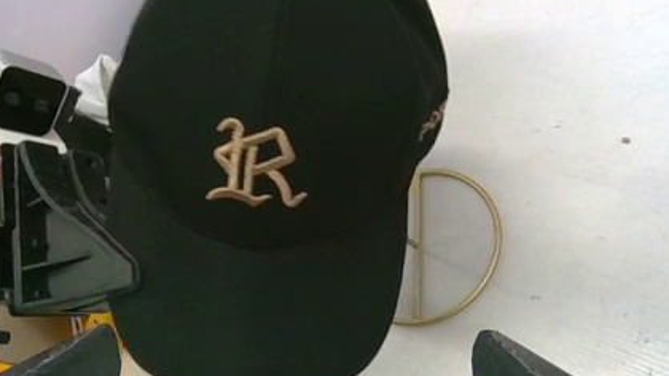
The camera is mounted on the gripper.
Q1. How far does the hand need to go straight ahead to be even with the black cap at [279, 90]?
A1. Something like 15.1 centimetres.

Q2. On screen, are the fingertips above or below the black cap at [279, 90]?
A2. The fingertips appear below the black cap at [279, 90] in the frame.

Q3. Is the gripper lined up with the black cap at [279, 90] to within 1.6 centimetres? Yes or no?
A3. no

